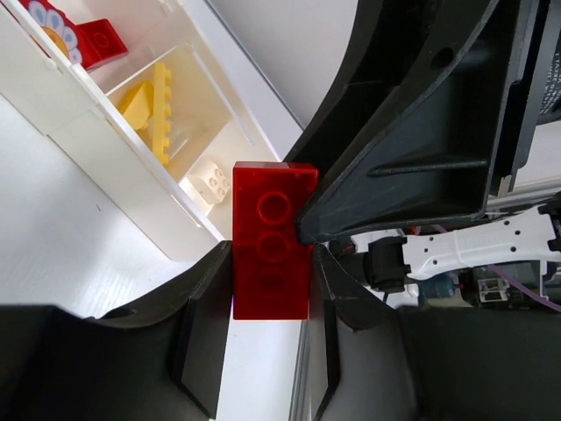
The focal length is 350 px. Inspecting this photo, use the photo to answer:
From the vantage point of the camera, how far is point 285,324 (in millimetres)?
490

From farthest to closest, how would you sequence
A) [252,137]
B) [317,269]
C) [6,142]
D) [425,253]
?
[425,253] > [252,137] > [6,142] > [317,269]

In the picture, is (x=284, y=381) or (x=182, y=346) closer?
(x=182, y=346)

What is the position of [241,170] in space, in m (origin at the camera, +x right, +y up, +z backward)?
(-0.014, 0.016, -0.127)

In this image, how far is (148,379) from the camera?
0.061 meters

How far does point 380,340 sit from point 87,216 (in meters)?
0.303

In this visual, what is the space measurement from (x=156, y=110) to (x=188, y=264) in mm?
158

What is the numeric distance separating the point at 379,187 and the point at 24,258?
25.3 centimetres

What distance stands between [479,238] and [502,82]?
402 millimetres

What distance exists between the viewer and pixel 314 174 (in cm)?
13.0

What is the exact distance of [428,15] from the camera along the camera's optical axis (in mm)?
145

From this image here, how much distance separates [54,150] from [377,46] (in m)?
0.259

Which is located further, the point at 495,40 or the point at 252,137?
the point at 252,137

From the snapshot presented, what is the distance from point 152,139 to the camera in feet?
1.053

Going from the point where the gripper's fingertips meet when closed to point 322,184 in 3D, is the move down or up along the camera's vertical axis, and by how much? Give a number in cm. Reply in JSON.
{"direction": "up", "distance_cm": 2.7}

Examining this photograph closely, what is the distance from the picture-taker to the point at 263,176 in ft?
0.419

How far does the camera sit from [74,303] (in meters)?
0.266

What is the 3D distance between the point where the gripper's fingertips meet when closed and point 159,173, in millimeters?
136

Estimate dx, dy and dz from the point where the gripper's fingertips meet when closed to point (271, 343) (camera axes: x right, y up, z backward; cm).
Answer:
(-0.6, -15.5, -30.6)

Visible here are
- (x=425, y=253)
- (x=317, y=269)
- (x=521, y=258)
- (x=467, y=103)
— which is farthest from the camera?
(x=425, y=253)

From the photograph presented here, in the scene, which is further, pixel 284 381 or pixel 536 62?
pixel 284 381

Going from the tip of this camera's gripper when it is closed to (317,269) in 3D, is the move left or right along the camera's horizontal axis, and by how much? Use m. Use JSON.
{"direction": "right", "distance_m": 0.018}

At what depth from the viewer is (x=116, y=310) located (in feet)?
0.256

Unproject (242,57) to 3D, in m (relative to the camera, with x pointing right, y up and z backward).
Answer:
(-0.060, 0.244, -0.535)

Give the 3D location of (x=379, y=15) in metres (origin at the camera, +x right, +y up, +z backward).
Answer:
(0.043, 0.086, -0.148)

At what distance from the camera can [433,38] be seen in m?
0.122

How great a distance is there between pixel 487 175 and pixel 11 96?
1.013ft
